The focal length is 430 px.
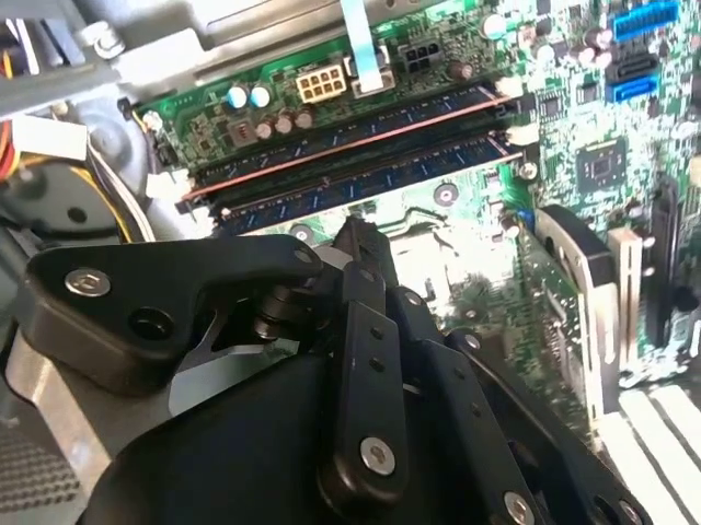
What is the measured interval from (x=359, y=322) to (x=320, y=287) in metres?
0.024

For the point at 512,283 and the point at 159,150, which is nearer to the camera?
the point at 159,150

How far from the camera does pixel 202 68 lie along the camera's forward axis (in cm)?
19.0

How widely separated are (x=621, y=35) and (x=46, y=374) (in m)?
0.212

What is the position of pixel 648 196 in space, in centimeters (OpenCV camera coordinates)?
(14.5, -3.2, 20.7)

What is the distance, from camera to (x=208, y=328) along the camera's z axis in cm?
9.5

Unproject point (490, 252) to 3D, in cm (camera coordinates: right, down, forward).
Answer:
(7.3, -0.5, 22.6)

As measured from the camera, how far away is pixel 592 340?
165 mm

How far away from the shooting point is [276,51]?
186 millimetres

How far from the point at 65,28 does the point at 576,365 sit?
248mm

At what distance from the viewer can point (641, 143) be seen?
194 millimetres

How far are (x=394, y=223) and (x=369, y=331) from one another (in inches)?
5.24

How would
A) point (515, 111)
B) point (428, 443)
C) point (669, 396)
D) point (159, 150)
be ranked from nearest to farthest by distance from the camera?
point (428, 443)
point (515, 111)
point (159, 150)
point (669, 396)

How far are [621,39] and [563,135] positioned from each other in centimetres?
4.1

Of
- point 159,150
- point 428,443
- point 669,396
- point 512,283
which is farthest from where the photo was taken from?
point 669,396

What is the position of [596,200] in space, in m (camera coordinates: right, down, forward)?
(0.120, -0.030, 0.209)

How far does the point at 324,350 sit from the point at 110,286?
0.042 meters

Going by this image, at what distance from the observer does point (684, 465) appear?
0.231m

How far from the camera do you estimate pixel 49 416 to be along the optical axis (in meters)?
0.066

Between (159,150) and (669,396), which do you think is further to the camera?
(669,396)

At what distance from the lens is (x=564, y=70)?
0.179 meters

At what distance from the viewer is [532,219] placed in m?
0.198

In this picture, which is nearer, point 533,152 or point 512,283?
point 533,152
